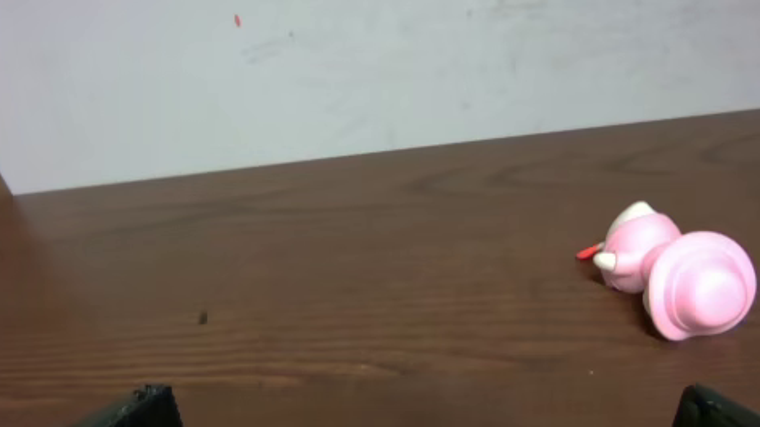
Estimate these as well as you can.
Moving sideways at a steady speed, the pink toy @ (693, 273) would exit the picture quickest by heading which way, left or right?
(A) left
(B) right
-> (B) right
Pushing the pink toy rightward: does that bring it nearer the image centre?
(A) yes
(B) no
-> (B) no
